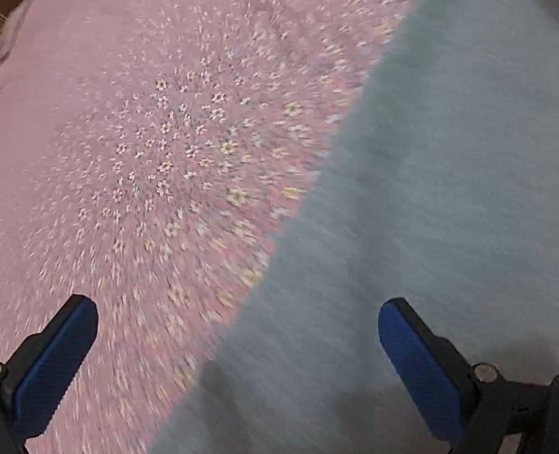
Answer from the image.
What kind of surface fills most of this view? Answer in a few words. Soft fabric, like bedding
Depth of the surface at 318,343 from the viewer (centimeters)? ~16.3 cm
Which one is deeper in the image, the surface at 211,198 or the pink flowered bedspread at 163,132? the pink flowered bedspread at 163,132
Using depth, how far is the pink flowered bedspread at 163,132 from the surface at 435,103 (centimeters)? ~21.5 cm
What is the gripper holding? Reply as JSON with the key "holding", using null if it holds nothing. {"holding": null}
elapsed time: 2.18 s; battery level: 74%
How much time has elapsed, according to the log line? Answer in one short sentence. The elapsed time is 2.18 s.
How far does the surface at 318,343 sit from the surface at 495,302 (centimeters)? ~8.9 cm
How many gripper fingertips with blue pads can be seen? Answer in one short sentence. Two blue-padded fingertips can be seen.
